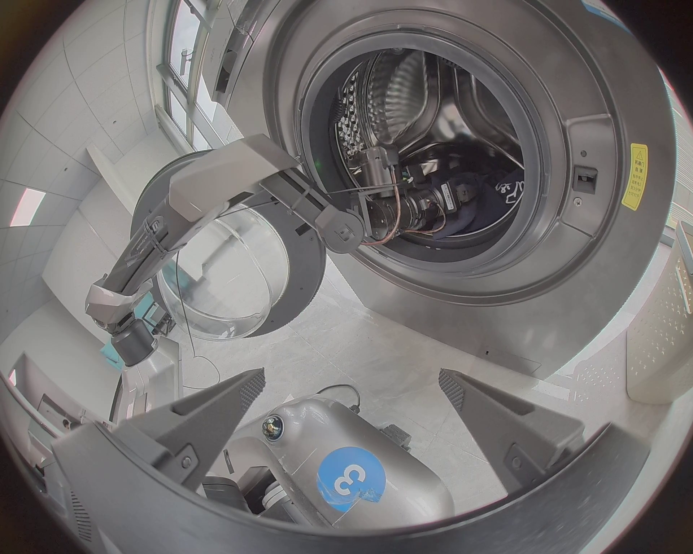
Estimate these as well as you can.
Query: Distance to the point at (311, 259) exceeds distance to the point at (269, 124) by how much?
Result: 148 millimeters behind.
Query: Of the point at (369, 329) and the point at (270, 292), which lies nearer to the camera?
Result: That's the point at (270, 292).
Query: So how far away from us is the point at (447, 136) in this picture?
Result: 320 millimeters or so.
